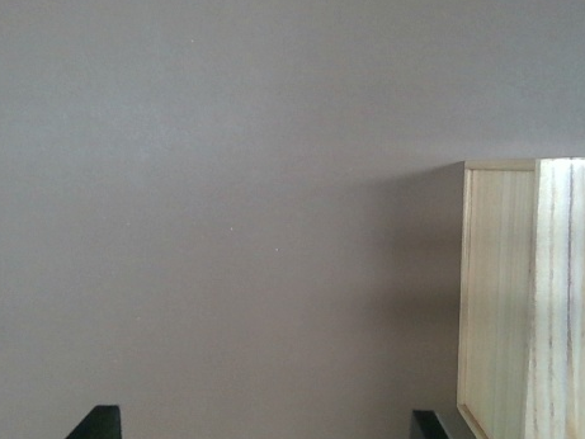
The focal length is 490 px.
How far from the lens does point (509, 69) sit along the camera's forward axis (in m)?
0.638

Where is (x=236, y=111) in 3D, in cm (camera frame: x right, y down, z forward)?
(-7.2, -14.0, 64.9)

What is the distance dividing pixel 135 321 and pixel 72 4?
1.378ft

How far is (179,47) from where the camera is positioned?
64.3 cm

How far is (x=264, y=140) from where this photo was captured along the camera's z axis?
652 millimetres

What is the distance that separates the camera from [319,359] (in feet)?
2.227

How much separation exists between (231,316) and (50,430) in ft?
1.052

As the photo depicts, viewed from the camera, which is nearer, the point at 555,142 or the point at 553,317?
the point at 553,317

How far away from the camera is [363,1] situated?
633 millimetres

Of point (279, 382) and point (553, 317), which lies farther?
point (279, 382)

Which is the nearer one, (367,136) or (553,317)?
(553,317)

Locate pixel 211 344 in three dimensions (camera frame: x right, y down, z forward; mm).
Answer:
(-114, 175, 680)

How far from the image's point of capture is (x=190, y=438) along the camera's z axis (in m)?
0.693

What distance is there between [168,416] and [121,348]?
120 mm

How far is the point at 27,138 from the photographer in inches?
25.86

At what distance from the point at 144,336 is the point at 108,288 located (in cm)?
8.3

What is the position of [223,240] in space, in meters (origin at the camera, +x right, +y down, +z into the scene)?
(-0.092, 0.029, 0.665)

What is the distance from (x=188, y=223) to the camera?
66.4cm

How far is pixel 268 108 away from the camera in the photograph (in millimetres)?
648

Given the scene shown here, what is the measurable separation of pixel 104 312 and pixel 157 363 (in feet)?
0.337

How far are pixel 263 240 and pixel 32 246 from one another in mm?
316
